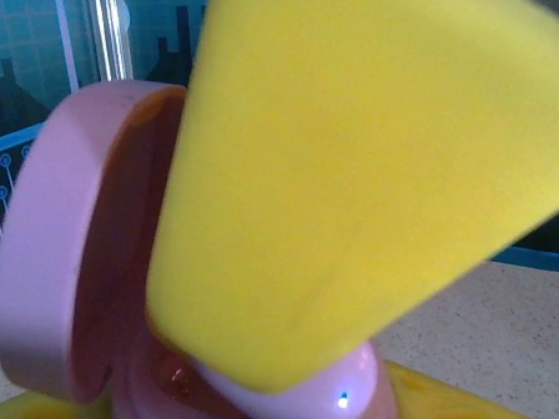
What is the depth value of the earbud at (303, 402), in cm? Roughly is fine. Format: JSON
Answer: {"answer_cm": 5}
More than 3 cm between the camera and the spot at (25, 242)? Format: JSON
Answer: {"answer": true}
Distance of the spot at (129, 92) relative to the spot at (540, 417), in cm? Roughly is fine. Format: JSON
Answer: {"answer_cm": 46}
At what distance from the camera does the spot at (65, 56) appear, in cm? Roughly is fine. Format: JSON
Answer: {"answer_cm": 69}
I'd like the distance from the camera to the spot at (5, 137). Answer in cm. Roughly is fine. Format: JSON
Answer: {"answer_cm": 61}
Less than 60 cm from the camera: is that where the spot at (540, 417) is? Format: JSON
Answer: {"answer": true}
